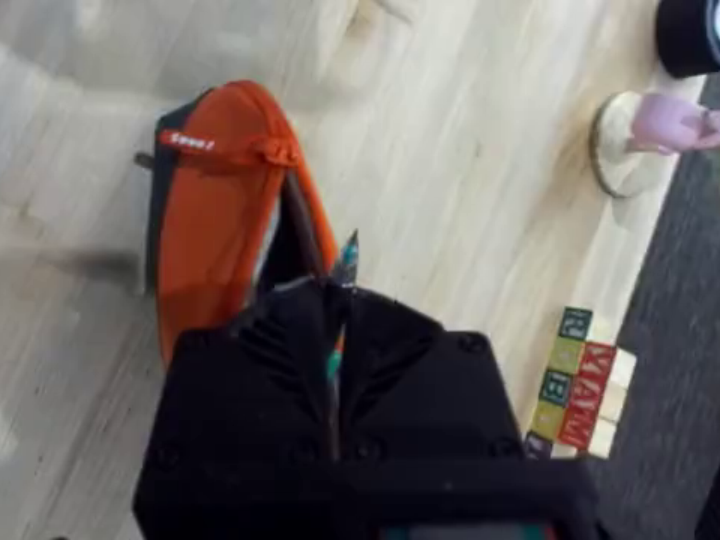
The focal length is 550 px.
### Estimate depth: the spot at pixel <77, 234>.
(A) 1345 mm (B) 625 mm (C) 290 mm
C

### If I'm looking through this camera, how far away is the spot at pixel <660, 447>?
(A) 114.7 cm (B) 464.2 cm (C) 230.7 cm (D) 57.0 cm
C

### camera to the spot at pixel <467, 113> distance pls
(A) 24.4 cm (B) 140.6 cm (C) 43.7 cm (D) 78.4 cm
C

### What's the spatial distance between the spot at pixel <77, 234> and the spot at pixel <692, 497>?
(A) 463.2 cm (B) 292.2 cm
B

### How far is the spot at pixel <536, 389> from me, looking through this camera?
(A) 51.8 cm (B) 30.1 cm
A

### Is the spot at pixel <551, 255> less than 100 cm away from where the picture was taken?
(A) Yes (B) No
A

